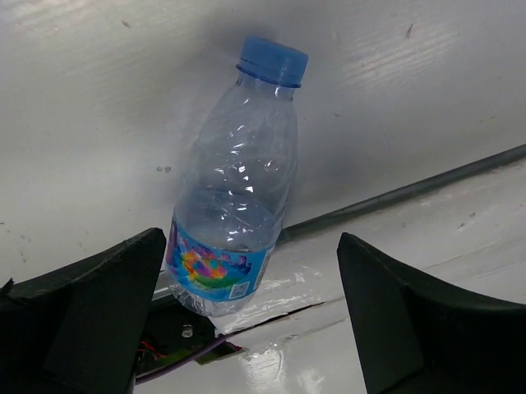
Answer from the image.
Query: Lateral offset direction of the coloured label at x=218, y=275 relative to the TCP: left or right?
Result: left
